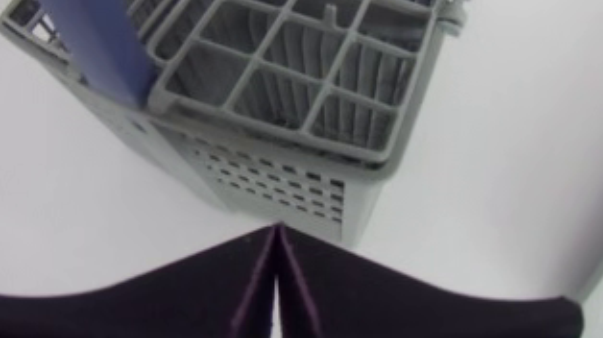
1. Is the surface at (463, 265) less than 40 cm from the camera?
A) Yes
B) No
A
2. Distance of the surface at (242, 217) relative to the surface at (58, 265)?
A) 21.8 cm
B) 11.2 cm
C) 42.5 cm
B
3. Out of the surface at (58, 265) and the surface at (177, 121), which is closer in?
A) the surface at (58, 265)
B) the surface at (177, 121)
B
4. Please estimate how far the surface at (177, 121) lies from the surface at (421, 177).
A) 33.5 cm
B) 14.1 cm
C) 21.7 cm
B
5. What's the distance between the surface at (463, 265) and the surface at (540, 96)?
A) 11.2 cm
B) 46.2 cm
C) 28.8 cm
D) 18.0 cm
A
